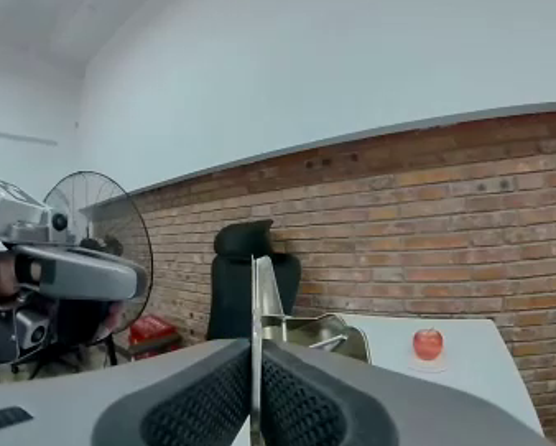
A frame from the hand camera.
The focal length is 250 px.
Say whether pixel (125, 125) sits closer to the lens than pixel (407, 101) does.
no
Pixel (285, 158) to pixel (426, 351), how far (millimeters)? Reply in plain English.
About 924 millimetres.
distance from camera to pixel (99, 13) (millimeters)? Reply in plain English.
The camera is 1587 millimetres from pixel (99, 13).
Can you tell if pixel (285, 158) is more than 2500 millimetres away from the camera?
no
